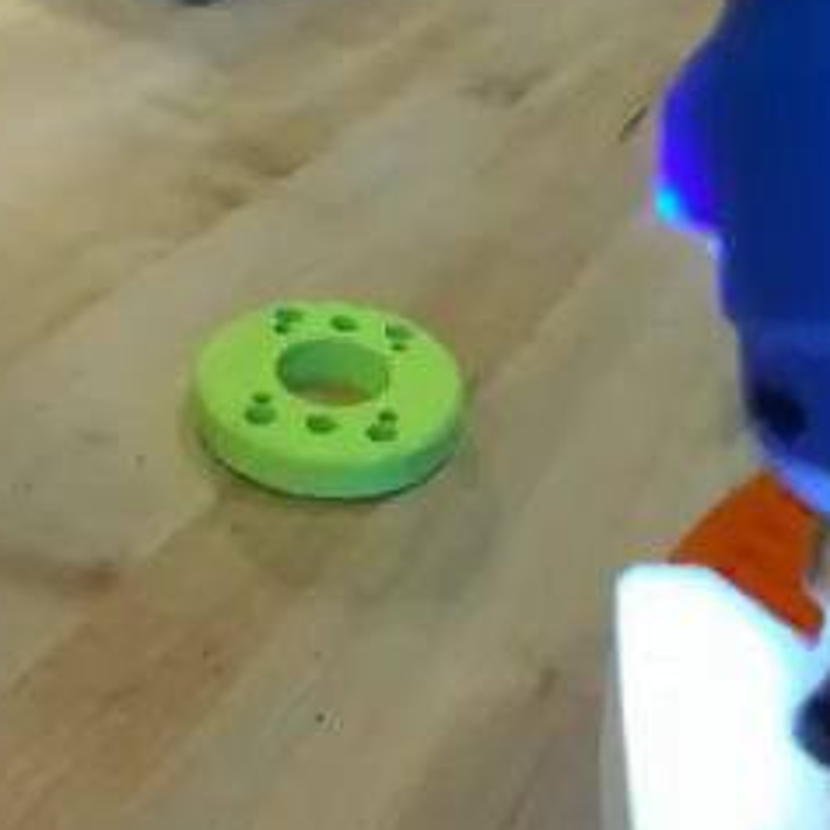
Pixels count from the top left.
**Question:** What depth would a depth sensor at the camera report for the light green disc?
**Answer:** Around 43.9 cm.

**Question:** Measure the width of the light green disc from the image.
**Answer:** Probably around 8.7 cm.

